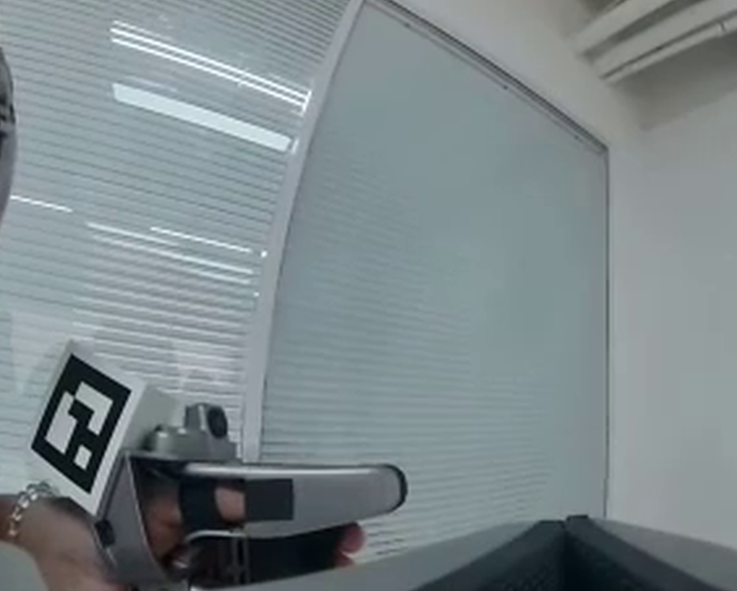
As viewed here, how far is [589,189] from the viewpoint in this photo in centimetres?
126.7

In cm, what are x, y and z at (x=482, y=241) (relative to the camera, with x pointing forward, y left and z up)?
(105.7, -29.8, 15.0)

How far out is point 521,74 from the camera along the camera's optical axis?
3.863 feet

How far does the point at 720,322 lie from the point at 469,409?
0.936 meters

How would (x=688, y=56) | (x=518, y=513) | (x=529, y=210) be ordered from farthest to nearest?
(x=688, y=56)
(x=529, y=210)
(x=518, y=513)

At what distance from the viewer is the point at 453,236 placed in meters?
1.028

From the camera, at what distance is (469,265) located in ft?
3.380

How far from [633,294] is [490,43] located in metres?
1.045

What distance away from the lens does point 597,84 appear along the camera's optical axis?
1361 millimetres

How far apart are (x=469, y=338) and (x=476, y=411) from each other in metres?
0.191

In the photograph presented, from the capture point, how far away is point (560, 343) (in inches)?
43.54

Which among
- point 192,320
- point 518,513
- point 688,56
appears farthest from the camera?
point 688,56

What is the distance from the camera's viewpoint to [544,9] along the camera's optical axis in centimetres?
131.5

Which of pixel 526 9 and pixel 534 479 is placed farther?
pixel 526 9

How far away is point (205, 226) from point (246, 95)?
305mm

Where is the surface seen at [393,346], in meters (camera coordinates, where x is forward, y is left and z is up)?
(0.927, -0.053, -0.115)

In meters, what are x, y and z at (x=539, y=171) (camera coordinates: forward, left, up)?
(1.181, -0.520, 0.418)

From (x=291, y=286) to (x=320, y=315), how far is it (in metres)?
0.083

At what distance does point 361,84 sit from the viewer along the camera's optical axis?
1.002m

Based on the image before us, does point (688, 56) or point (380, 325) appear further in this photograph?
point (688, 56)

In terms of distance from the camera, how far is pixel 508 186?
1.123 m

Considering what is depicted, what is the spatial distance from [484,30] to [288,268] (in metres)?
1.005

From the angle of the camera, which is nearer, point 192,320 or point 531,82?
point 192,320
